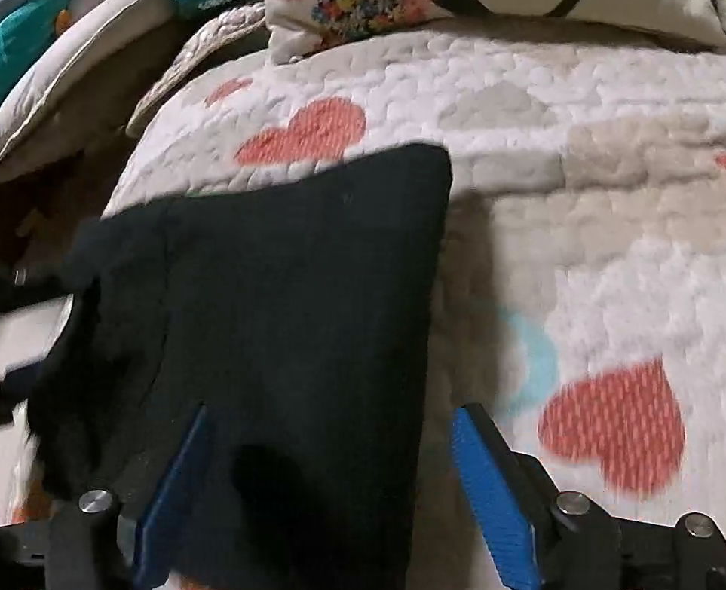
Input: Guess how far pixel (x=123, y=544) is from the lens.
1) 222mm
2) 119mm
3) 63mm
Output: 3)
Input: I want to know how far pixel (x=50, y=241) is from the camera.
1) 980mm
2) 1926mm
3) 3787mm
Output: 1)
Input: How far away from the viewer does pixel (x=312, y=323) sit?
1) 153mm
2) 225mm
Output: 1)
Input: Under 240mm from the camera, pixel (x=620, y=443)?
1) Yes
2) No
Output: 1)
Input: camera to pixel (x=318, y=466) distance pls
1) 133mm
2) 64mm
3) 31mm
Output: 1)
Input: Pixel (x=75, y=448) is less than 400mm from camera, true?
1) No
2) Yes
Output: 2)
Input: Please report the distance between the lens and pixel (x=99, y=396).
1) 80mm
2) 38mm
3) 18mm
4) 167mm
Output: 4)
